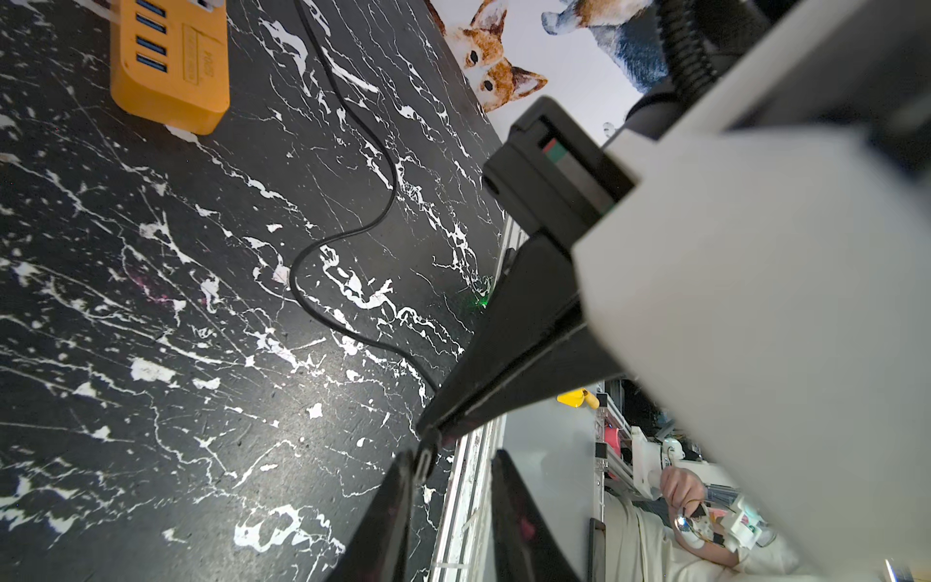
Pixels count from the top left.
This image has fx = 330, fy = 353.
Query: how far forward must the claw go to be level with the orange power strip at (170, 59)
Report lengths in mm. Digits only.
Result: 155
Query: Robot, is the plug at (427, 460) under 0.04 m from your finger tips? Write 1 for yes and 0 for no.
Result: 1
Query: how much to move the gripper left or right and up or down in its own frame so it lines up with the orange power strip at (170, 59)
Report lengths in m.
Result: left by 0.161, up by 0.111
